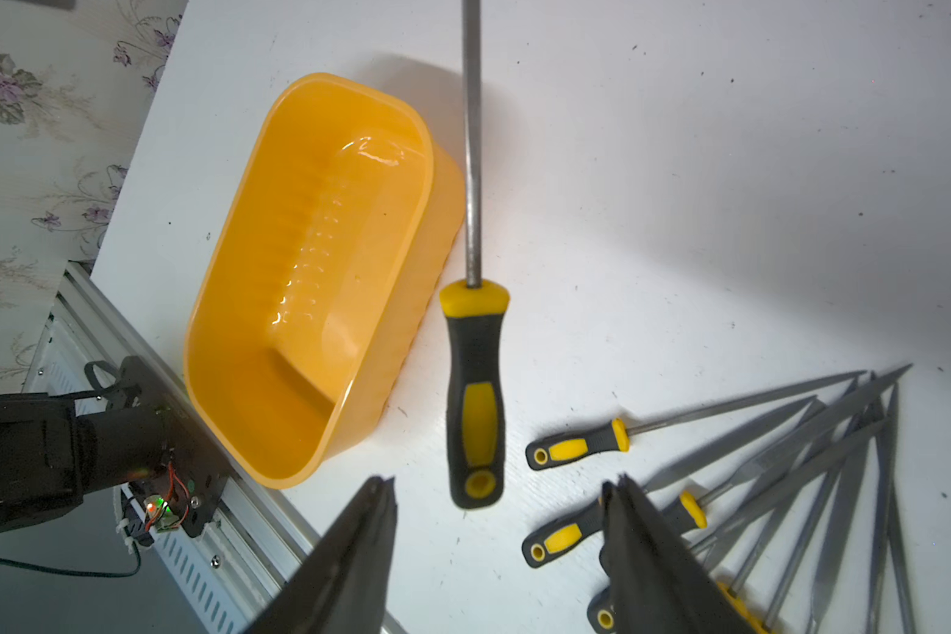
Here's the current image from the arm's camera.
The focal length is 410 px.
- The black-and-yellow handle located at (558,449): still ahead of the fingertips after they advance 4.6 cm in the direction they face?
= yes
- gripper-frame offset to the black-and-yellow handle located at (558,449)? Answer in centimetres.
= 3.9 to the right, then 10.8 down, then 10.7 forward
